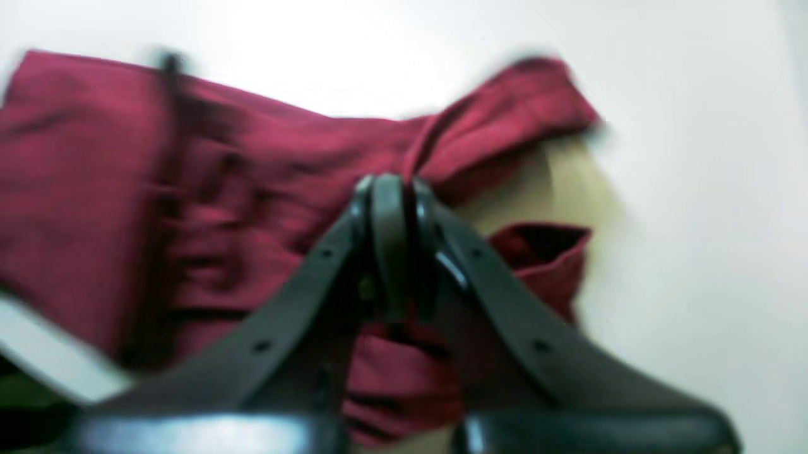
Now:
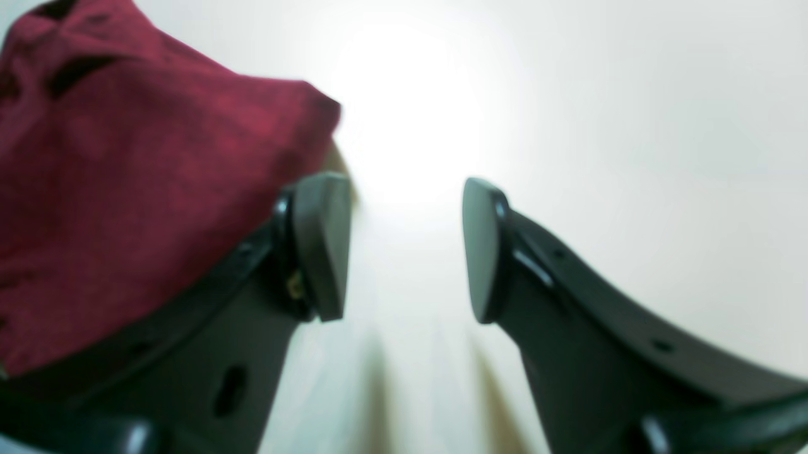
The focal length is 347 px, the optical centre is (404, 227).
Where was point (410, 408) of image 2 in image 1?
hidden
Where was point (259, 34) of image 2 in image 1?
[152, 22]
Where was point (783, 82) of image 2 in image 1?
out of view
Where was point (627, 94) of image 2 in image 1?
out of view
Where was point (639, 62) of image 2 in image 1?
out of view
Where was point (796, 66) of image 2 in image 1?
out of view
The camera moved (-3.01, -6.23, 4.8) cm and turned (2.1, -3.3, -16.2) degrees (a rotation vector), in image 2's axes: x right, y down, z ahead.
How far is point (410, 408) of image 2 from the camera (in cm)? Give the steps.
Same point in image 1: hidden, so can't triangulate
Depth ≈ 15.0 cm
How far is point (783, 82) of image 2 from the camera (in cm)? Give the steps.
Same point in image 1: out of view, so can't triangulate
Depth ≈ 18.2 cm
